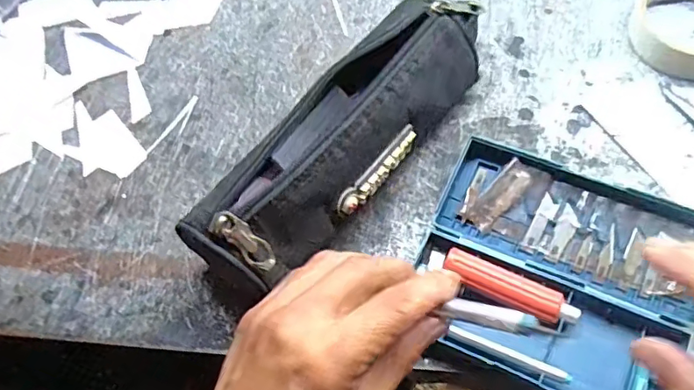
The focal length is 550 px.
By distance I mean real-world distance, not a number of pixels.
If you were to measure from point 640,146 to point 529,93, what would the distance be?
0.083m

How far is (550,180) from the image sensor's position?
0.335 m

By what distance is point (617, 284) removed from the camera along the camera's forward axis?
0.311 meters

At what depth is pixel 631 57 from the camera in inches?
15.78

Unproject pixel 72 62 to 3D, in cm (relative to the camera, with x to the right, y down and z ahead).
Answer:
(-21.2, -10.1, 44.3)

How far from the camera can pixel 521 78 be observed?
402mm

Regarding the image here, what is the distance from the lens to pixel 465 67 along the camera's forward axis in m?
0.369

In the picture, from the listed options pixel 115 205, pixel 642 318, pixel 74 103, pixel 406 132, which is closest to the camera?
pixel 642 318

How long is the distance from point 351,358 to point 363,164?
0.433ft

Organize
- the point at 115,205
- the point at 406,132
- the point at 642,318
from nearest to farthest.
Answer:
the point at 642,318 → the point at 406,132 → the point at 115,205

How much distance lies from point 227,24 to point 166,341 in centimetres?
25.3

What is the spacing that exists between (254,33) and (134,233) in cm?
18.2

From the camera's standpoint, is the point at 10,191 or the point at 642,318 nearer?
the point at 642,318

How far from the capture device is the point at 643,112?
1.234 feet

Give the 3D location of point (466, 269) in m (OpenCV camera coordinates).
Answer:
(0.069, 0.043, 0.309)

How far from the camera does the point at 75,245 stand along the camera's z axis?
0.368 m

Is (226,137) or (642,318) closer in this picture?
(642,318)

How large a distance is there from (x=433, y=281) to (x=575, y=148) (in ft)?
0.594

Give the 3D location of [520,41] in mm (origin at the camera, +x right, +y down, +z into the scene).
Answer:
(131, -115, 418)

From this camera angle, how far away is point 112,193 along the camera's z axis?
1.268 feet

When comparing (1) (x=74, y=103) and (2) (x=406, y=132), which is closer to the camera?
(2) (x=406, y=132)

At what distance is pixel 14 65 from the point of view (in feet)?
1.464

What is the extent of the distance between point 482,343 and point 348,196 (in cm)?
11.3
